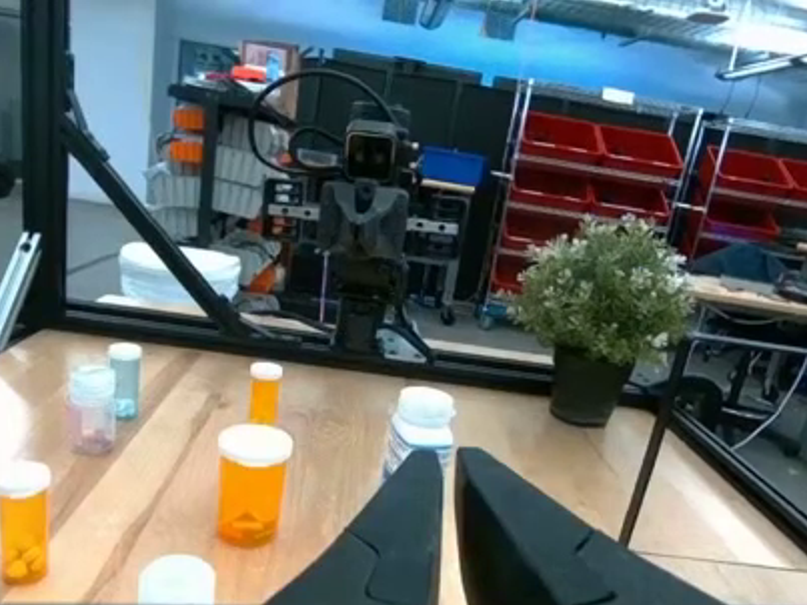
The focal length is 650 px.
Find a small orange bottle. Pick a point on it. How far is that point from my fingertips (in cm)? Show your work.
Where the fingertips would meet: pixel (444, 472), depth ≈ 10.9 cm
Small orange bottle: pixel (25, 479), depth ≈ 32.8 cm
Forward = object depth - fingertip depth = 32.8 - 10.9 = 21.9 cm
Right of the fingertips ≈ -19.2 cm
Down from the fingertips ≈ 4.2 cm
Distance = √(forward² + right² + down²) = √(21.9² + (-19.2)² + 4.2²) = 29.4 cm
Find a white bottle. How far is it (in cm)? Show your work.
Position in the image: (425, 405)
Edge pixels: (390, 431), (451, 439)
Apparent span = √((451 - 390)² + (439 - 431)²) = 62 px
Actual span ≈ 4.5 cm
Distance = focal length × actual span / apparent span = 650 × 4.5 / 62 = 47.2 cm
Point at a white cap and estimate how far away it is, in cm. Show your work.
Position in the image: (175, 579)
Edge pixels: (139, 580), (215, 580)
Apparent span = 215 - 139 = 76 px
Actual span ≈ 3.1 cm
Distance = focal length × actual span / apparent span = 650 × 3.1 / 76 = 26.5 cm
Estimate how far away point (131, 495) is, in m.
0.44
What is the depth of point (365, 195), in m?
0.57
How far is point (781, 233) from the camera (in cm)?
434.9
